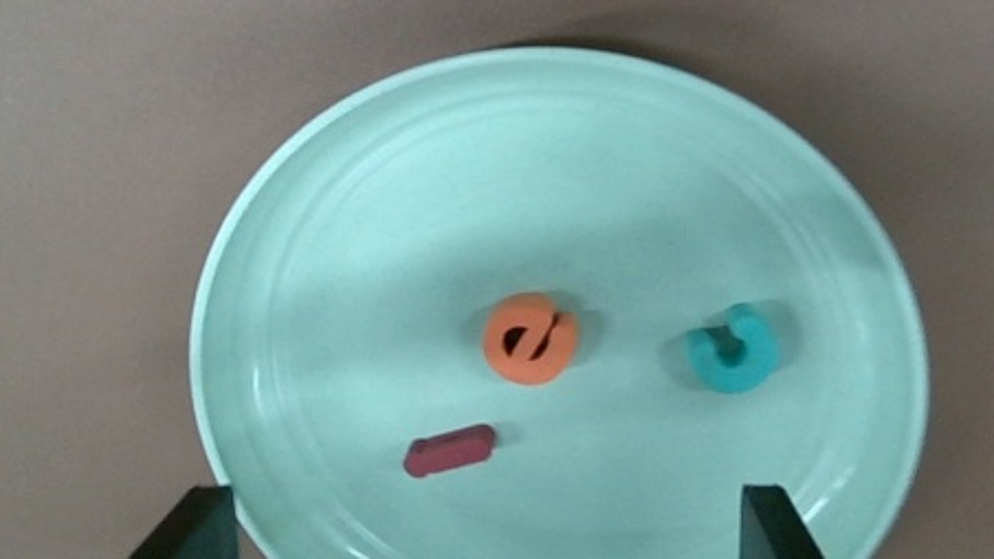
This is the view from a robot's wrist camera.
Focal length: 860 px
How far in the gripper's pointing direction does the green plate at pixel column 610, row 183 lie beyond the fingertips? Answer in mm.
=> 67
Vertical misalignment, gripper frame, to the green plate at pixel column 610, row 183: how much and which way? Answer in mm. Use signs: + is up.
=> 56
Which way must you shift to be aligned with the green plate at pixel column 610, row 183: left or right?
=> right
